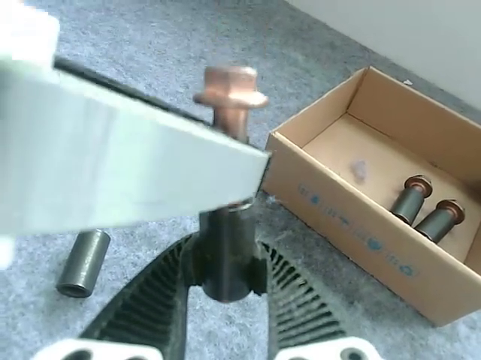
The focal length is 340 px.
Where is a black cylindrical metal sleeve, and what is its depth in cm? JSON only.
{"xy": [77, 280], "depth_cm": 17.3}
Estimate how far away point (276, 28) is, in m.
0.440
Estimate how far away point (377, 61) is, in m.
0.427
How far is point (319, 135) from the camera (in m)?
0.305
